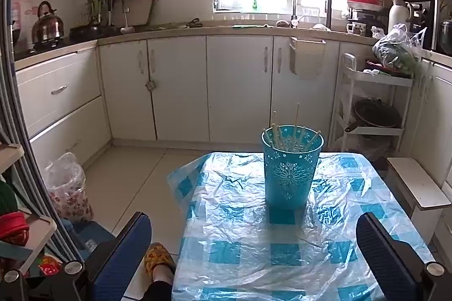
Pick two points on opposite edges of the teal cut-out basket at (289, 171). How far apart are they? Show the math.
True size ≈ 19.7 cm
Opposite edges: (292, 125), (292, 209)
Apparent size = 209 − 125 = 84 px
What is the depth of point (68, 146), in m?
1.191
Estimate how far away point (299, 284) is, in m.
0.383
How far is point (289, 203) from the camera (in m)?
0.560
